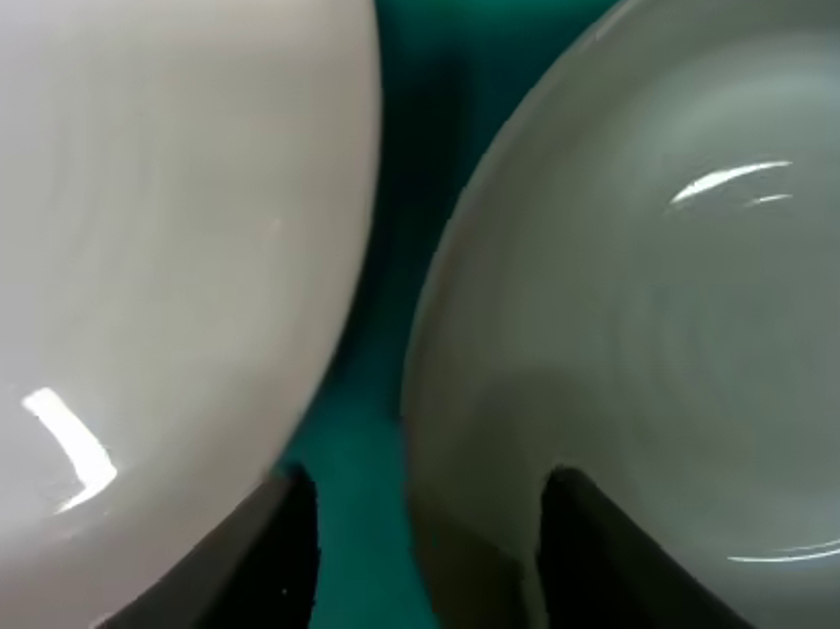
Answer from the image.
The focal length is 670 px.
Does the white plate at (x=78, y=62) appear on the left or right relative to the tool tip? Left.
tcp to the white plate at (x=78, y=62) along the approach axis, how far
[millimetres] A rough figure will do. About 48 mm.
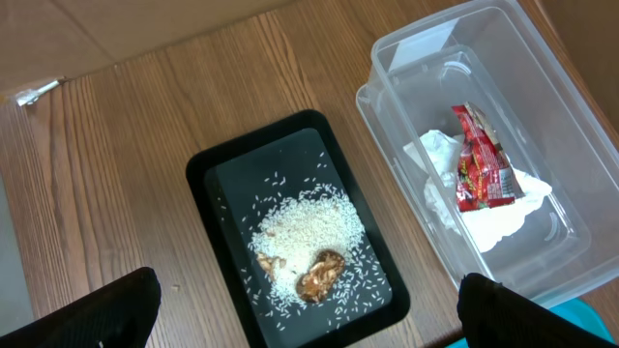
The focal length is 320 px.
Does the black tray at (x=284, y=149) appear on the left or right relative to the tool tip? Left.
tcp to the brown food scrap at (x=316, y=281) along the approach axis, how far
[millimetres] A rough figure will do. About 214 mm.
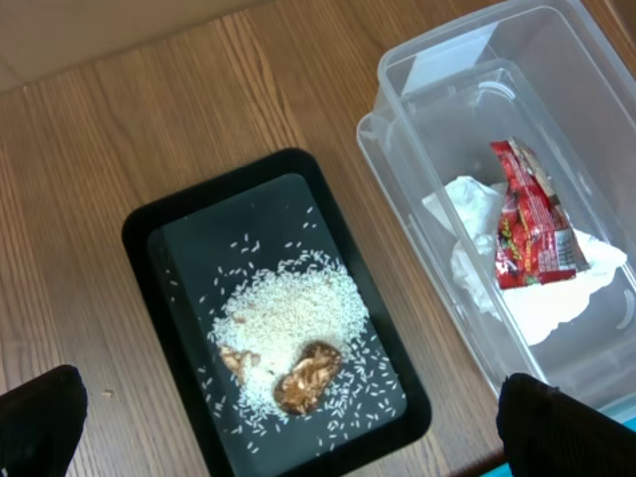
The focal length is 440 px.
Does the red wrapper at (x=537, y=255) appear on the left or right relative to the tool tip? Right.
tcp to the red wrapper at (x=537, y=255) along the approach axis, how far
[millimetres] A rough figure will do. About 243 mm.
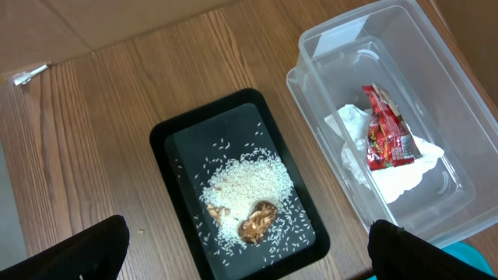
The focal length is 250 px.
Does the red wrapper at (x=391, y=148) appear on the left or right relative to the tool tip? Right.
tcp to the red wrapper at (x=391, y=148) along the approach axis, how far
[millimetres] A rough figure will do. About 248 mm.
